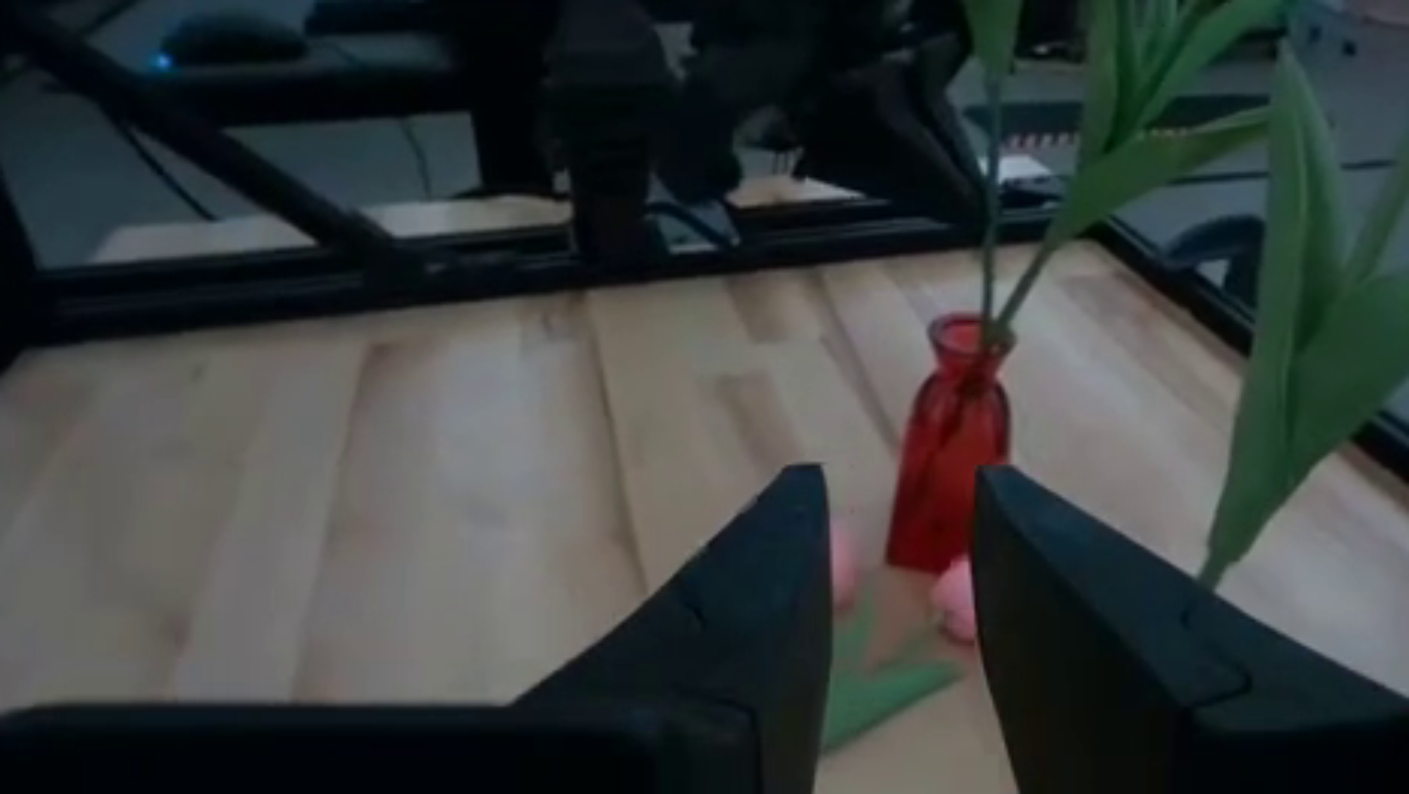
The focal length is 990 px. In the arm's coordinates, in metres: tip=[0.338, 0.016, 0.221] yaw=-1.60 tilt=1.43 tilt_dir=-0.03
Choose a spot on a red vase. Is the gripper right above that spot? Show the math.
Red vase: pixel (957, 439)
Where the gripper would land: below the picture
Gap right in the picture ≈ 0.048 m
Gap up in the picture ≈ 0.251 m
Picture right, in the arm's axes = (cos(yaw), sin(yaw)) = (cos(-1.60), sin(-1.60)) = (-0.029, -1.000)
Picture up, in the arm's axes = (-sin(yaw), cos(yaw)) = (1.000, -0.029)
Move = gap right · picture right + gap up · picture up = 0.048 · (-0.029, -1.000) + 0.251 · (1.000, -0.029) = (0.250, -0.055) m
Target = tip + move = (0.338, 0.016) + (0.250, -0.055) = (0.588, -0.039) m
Distance to move = √(0.250² + (-0.055)²) = 0.256 m
Lined up (within 0.02 m)? 0.256 ≥ 0.02, so no
